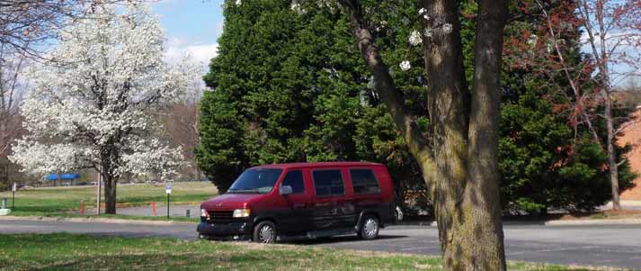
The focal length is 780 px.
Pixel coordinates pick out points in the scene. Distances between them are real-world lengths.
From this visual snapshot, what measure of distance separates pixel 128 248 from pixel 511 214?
15.9 m

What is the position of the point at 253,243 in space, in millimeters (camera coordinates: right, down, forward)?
(-1356, 2198, 15844)

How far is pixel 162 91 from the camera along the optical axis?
36.6 meters

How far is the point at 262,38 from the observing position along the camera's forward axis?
32.4 metres

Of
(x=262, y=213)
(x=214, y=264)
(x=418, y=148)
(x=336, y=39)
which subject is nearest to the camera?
(x=418, y=148)

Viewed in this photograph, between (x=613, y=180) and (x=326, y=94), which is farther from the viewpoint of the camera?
(x=326, y=94)

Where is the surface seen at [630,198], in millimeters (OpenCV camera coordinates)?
(15758, 3197, 39500)

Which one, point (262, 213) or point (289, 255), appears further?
point (262, 213)

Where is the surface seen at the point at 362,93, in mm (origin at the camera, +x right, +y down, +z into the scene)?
(1499, -1499, 27578)

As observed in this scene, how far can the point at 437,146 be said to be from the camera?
7.08m

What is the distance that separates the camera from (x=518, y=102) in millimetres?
25672

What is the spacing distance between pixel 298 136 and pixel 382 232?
11448 mm

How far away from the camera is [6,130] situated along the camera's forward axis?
157ft

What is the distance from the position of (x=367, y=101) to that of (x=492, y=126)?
69.8 ft

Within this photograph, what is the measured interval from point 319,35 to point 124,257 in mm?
18660

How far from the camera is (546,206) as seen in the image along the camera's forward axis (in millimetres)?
25375

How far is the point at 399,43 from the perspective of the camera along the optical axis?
88.1ft

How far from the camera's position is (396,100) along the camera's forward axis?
24.7ft

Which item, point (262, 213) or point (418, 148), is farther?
point (262, 213)

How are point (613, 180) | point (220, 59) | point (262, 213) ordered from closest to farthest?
point (262, 213) → point (613, 180) → point (220, 59)

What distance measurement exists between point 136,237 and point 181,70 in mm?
17872

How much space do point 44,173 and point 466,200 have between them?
33.5 m

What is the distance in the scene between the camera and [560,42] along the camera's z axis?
2406cm
